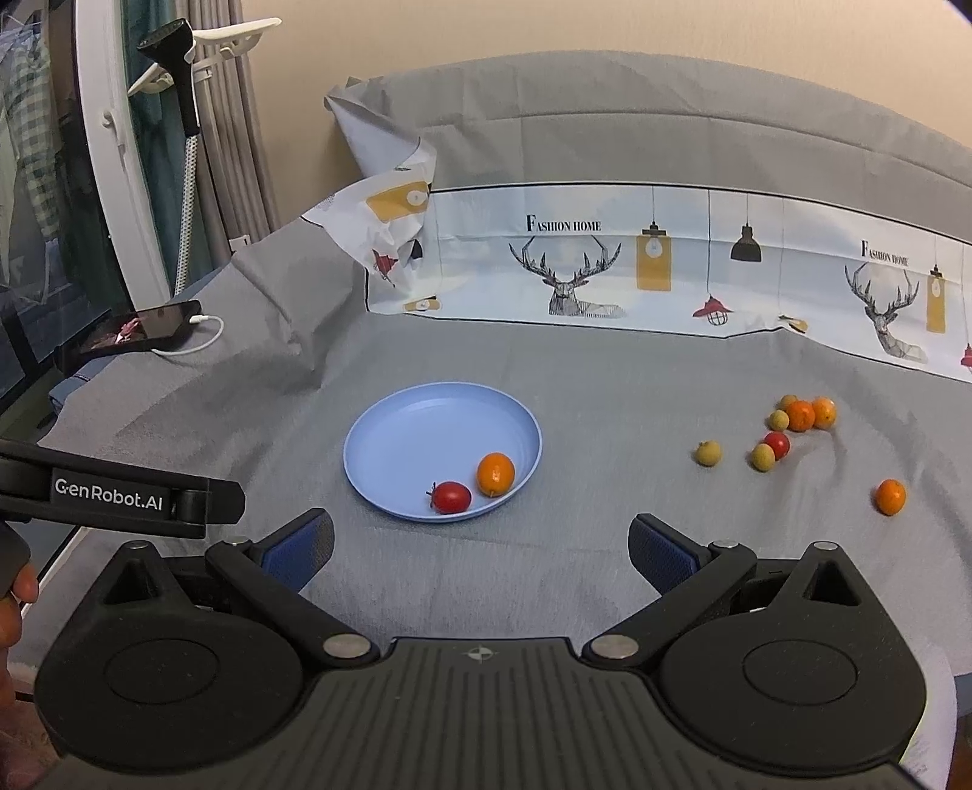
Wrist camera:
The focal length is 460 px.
- Of the two, the printed cloth and the phone, which one is farther back?
[A] the printed cloth
[B] the phone
- A
- Of the two, the blue plate and the red cherry tomato, which one is farther back?
[A] the red cherry tomato
[B] the blue plate
- B
- i need the depth for the orange kumquat
[A] 40 centimetres
[B] 76 centimetres
[C] 21 centimetres
- A
- What's the grasp width for the orange kumquat?
[A] 7 centimetres
[B] 3 centimetres
- B
